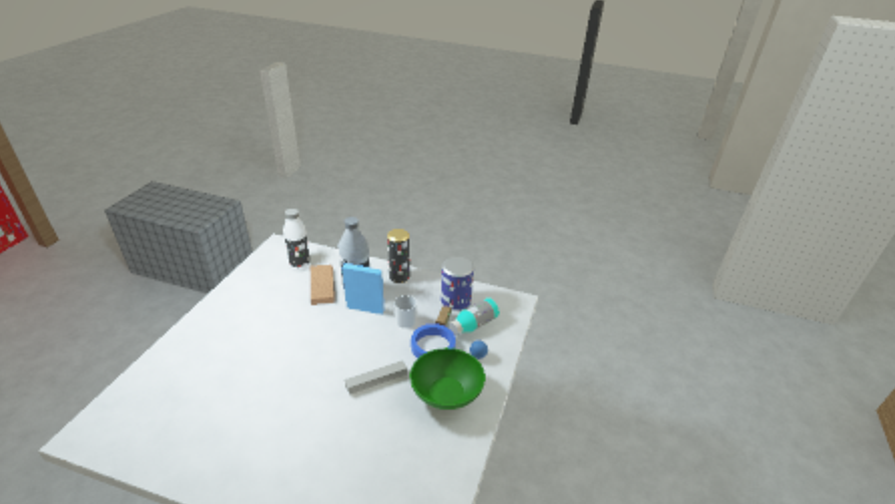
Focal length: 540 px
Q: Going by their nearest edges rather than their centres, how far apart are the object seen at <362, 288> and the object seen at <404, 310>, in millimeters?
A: 33 mm
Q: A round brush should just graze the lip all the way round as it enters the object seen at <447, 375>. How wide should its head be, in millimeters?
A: 141 mm
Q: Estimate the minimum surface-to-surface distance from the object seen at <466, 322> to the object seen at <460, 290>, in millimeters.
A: 27 mm
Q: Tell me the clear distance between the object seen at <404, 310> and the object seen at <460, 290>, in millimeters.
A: 77 mm
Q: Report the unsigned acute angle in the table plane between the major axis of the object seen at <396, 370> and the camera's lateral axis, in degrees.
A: 26°
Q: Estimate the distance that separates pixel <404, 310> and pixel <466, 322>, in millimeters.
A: 140 mm
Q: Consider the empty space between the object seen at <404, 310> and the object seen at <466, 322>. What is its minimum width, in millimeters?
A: 82 mm
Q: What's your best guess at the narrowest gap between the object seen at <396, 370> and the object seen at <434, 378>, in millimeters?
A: 25 mm
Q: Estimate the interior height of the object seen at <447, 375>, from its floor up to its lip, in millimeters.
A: 46 mm
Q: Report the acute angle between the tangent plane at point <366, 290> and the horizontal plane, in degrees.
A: 90°
